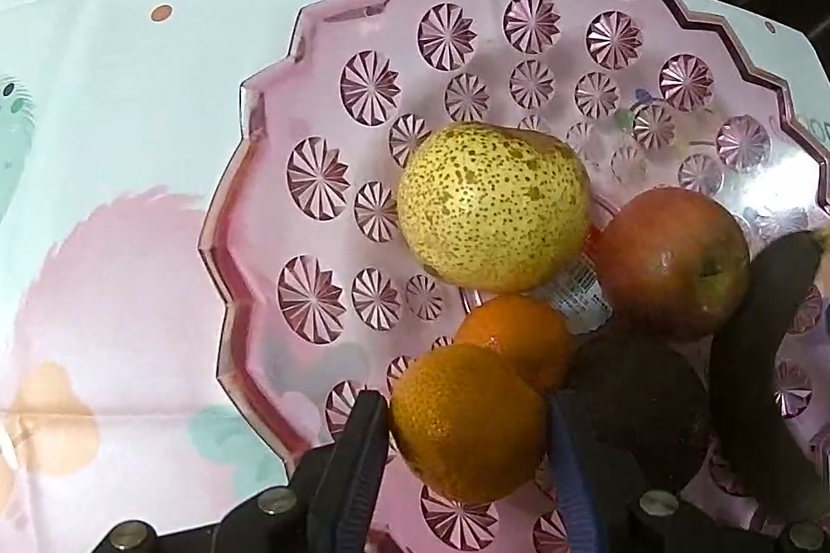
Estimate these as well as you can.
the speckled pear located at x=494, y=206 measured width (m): 0.07
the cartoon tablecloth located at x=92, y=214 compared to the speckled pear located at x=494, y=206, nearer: speckled pear
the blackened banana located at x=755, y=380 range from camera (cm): 18
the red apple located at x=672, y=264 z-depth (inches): 7
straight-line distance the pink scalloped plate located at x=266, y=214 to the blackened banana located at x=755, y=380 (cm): 19
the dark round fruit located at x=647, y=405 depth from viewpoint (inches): 6
